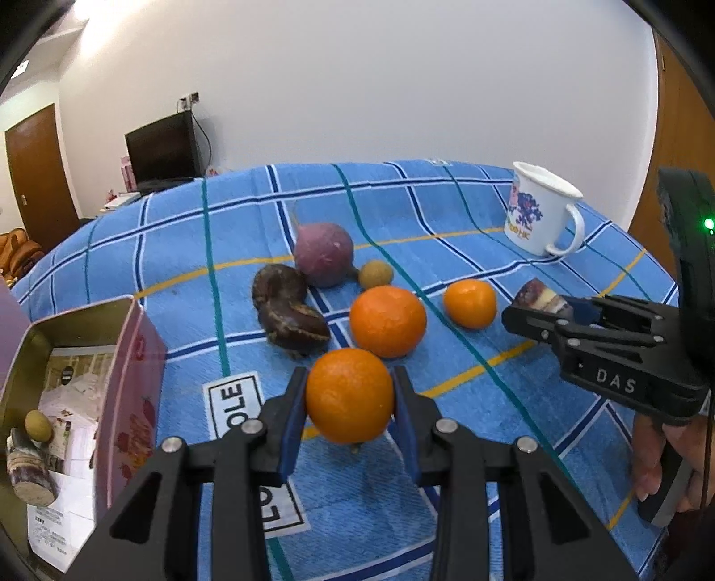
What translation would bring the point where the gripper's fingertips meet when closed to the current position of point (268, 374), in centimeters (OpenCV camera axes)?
(-4.9, 0.7, 2.5)

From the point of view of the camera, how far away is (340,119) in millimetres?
1050

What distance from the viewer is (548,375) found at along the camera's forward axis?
0.502 feet

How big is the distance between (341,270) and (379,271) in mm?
29

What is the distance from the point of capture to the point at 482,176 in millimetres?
341

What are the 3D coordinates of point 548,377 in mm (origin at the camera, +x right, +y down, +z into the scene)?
(140, 51, 152)

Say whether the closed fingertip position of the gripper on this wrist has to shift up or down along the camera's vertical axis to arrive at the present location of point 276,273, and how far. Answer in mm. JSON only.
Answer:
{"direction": "up", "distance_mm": 57}

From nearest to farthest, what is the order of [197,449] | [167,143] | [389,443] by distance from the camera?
1. [197,449]
2. [389,443]
3. [167,143]

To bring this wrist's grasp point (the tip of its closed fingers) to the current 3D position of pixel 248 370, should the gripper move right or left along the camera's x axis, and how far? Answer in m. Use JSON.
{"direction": "left", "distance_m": 0.063}

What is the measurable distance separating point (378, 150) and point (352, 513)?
51.02 inches

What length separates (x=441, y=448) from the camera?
0.071 m

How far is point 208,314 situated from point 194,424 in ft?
0.292

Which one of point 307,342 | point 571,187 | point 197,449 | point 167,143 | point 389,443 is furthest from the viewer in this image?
point 167,143

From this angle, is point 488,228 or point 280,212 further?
point 488,228

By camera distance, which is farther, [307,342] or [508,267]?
[508,267]

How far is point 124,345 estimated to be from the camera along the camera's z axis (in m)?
0.110

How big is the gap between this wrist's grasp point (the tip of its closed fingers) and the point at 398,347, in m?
0.038

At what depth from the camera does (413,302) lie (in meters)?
0.161

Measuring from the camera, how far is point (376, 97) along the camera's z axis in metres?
0.937

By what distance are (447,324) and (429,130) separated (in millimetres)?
1133

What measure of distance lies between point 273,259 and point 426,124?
1.110m

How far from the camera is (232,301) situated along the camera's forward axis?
198mm

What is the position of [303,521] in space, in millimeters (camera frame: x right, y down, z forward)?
(-21, 99, 95)

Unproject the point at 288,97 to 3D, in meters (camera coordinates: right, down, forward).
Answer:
(-0.305, -1.016, 1.020)

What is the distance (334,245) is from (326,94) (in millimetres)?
1222

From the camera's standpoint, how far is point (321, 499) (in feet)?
0.340
